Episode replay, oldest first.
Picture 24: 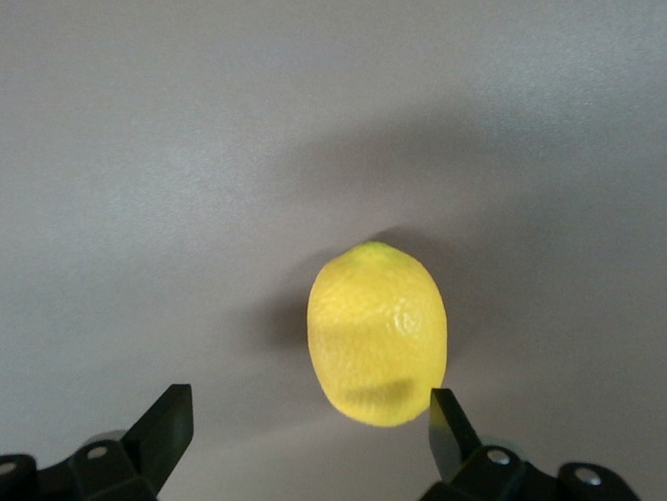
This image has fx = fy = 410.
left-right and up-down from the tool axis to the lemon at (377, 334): right by 3 cm; up by 3 cm
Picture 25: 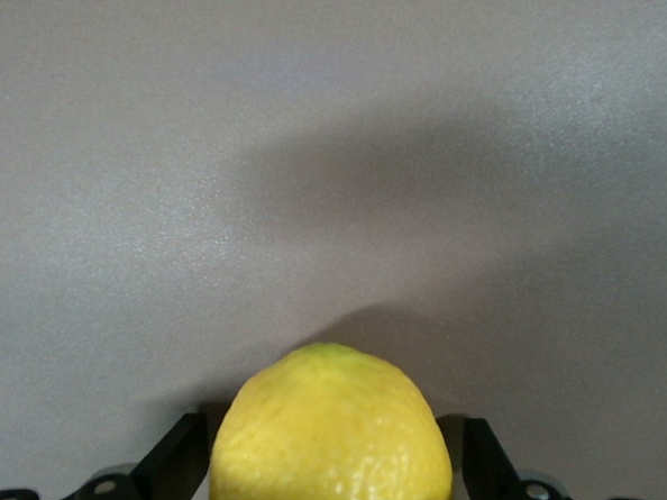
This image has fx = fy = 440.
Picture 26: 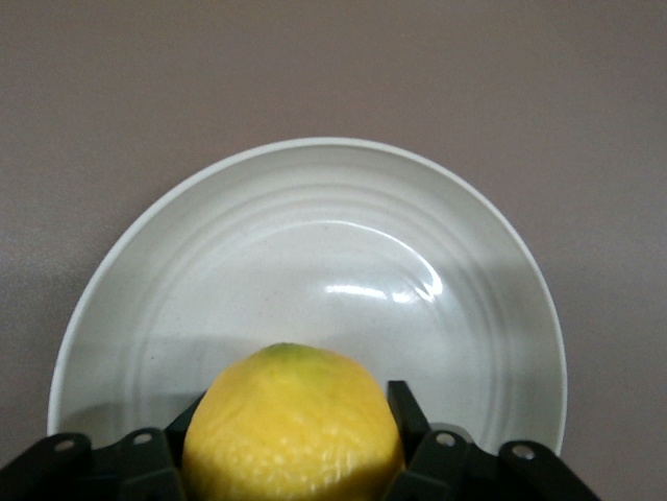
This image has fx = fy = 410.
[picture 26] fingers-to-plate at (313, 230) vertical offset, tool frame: up by 7 cm
